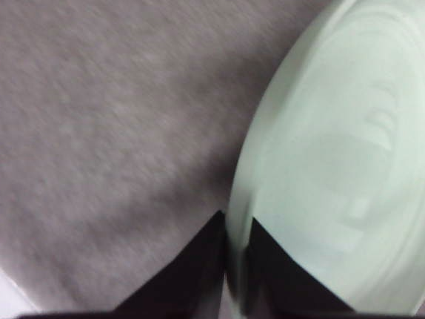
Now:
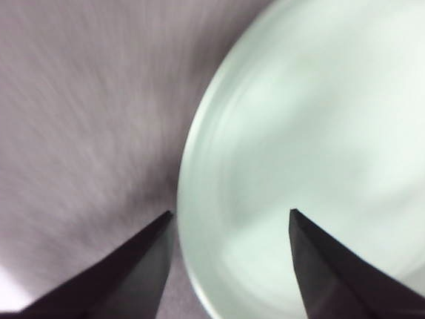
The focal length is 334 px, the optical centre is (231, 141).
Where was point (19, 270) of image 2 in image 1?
out of view
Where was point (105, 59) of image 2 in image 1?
[83, 35]
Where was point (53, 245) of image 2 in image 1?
[25, 215]
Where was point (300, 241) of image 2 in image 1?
on the gripper
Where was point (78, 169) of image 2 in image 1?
[52, 140]
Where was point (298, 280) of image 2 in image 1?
on the gripper
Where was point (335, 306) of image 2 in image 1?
on the gripper
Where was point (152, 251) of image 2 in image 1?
on the gripper
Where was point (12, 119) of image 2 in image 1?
out of view
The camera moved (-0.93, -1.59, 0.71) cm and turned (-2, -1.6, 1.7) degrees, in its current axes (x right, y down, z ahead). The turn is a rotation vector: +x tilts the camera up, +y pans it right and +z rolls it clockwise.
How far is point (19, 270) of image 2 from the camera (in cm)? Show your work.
Same point in image 1: out of view, so can't triangulate
Estimated depth ≈ 14.9 cm
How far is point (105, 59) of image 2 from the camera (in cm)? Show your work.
Same point in image 1: (83, 35)
Lens distortion: small
With the camera's turn undone = (83, 35) rotated by (2, 1.6, -1.7) degrees = (89, 28)
Shift in y = 28 - 59 = -31 px
Pixels from centre = 28 - 141 = -113 px
Depth = (focal length * move down - pixels from centre * move ahead) / shift = (334 * (-1.59) - (-113) * 0.71) / (-31) = (-531.06 - (-80.23)) / (-31) = -450.83 / (-31) = 14.5 cm
